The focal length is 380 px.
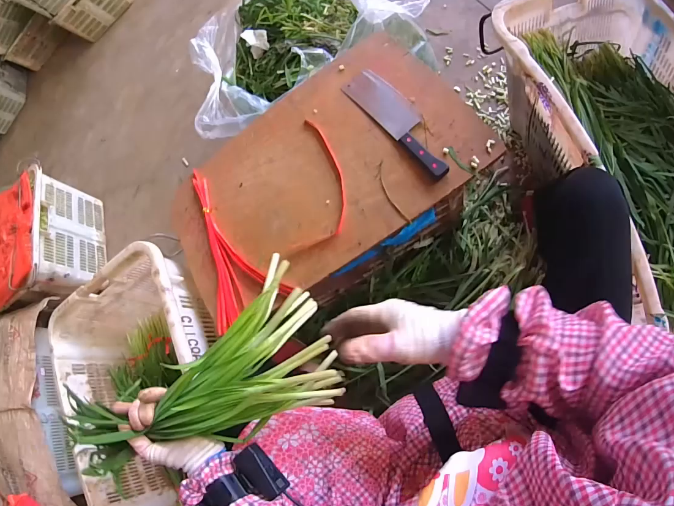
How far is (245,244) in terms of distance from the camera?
68.8 centimetres

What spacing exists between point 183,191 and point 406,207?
1.612 ft

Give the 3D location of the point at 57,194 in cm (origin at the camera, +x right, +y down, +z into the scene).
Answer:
(-96.6, -22.0, 104.9)

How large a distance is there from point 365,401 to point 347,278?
0.850ft

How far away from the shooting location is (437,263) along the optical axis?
2.370 feet

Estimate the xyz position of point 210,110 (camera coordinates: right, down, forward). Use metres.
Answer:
(-0.296, -0.357, 0.847)

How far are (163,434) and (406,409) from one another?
1.107 ft

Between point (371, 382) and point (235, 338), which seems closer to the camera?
point (235, 338)

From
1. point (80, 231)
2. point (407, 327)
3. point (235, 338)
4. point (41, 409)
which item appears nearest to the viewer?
point (407, 327)

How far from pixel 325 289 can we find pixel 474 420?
1.497ft

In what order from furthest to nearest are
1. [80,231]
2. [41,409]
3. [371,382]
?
[80,231]
[41,409]
[371,382]

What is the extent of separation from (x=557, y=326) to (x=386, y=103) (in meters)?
0.482

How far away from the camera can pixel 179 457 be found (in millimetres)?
380

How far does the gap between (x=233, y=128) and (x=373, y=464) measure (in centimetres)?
78.0

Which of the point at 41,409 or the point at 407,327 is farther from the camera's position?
the point at 41,409

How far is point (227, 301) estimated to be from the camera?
0.662 metres

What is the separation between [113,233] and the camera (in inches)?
49.37

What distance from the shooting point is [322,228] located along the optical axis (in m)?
0.643

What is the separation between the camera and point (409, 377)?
65.6 cm

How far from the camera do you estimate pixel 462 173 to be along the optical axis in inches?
23.00

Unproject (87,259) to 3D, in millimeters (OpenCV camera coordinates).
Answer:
(-870, 18, 1120)

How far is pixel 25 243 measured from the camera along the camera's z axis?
853mm
